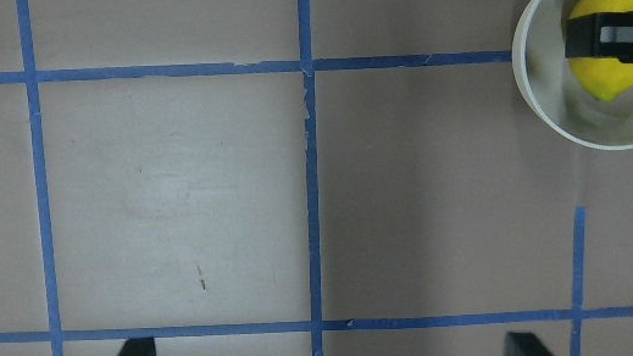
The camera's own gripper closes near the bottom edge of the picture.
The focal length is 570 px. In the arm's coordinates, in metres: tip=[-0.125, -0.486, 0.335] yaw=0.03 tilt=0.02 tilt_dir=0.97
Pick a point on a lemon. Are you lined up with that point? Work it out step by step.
Lemon: at (605, 77)
Spot straight below the gripper: (295, 170)
Gap right in the picture ≈ 0.238 m
Gap up in the picture ≈ 0.076 m
Picture right, in the arm's axes = (cos(yaw), sin(yaw)) = (cos(0.03), sin(0.03)) = (1.000, 0.030)
Picture up, in the arm's axes = (-sin(yaw), cos(yaw)) = (-0.030, 1.000)
Move = gap right × picture right + gap up × picture up = 0.238 × (1.000, 0.030) + 0.076 × (-0.030, 1.000) = (0.236, 0.083) m
Goal = tip + move = (-0.125, -0.486) + (0.236, 0.083) = (0.111, -0.403) m
Length of the move = √(0.236² + 0.083²) = 0.250 m
Lined up (within 0.02 m)? 0.250 ≥ 0.02, so no
